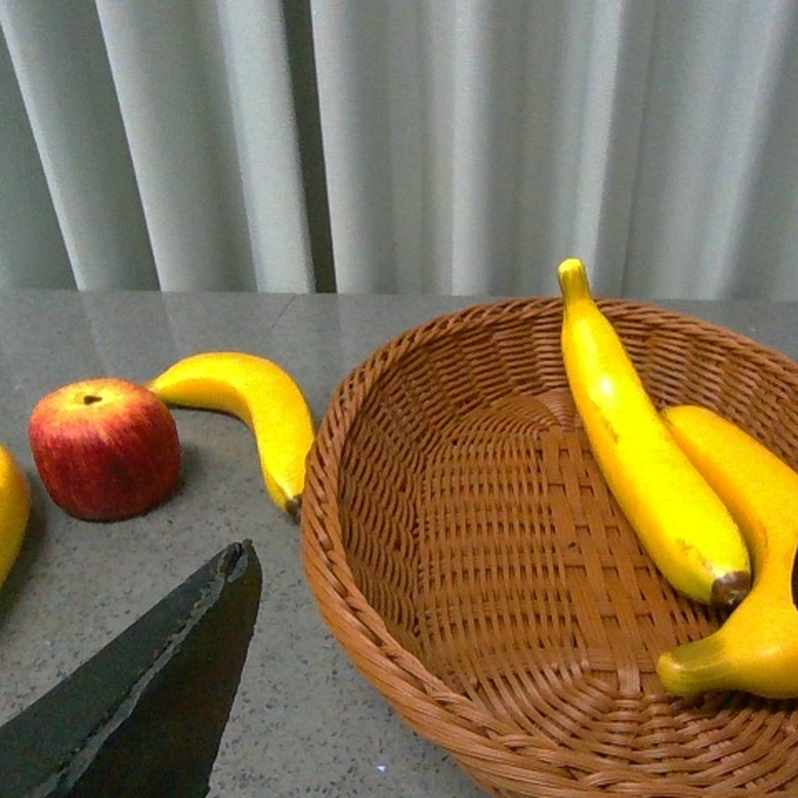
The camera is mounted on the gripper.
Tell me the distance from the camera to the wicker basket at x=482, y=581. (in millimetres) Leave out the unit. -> 298
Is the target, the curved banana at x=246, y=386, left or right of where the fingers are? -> left
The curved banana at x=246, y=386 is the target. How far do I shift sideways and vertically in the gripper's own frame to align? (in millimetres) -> left 136 / down 123
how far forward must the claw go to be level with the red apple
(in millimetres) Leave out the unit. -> 197
